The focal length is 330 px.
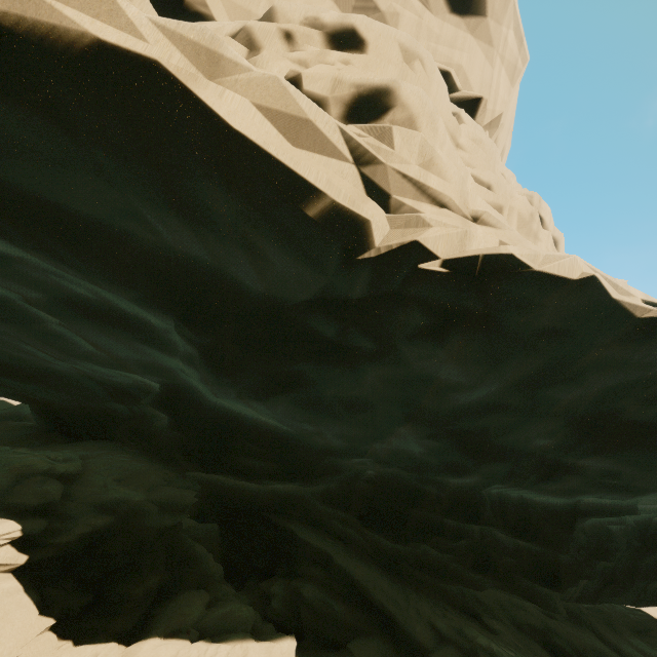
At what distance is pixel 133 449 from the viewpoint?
32.2 ft

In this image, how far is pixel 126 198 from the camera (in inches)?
158

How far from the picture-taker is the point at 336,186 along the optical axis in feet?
14.0

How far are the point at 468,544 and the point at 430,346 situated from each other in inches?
351

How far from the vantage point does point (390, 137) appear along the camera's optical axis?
4996 millimetres

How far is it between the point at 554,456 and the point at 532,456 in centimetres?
54

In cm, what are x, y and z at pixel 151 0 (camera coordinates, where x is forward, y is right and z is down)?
(1135, -612, -1133)

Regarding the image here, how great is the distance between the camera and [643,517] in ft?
36.9

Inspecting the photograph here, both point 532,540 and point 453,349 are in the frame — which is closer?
point 453,349

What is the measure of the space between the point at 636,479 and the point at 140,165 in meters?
10.8

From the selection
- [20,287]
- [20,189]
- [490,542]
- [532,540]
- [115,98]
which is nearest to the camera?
[115,98]

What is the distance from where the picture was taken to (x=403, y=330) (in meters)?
5.07

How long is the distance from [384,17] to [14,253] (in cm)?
1930

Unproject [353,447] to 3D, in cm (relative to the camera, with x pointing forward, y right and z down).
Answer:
(867, 66, 313)

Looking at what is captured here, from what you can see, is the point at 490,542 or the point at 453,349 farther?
the point at 490,542

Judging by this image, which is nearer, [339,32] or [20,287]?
[20,287]

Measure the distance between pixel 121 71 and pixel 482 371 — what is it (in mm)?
5789

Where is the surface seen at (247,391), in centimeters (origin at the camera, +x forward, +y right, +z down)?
(625, -153, 120)

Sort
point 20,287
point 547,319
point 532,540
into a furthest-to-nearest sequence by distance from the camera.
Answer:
point 532,540 > point 20,287 > point 547,319

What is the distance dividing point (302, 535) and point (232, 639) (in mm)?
6666

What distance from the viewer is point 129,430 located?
33.4 feet

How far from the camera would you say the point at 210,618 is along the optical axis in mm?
6199

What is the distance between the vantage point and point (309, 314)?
5230 millimetres
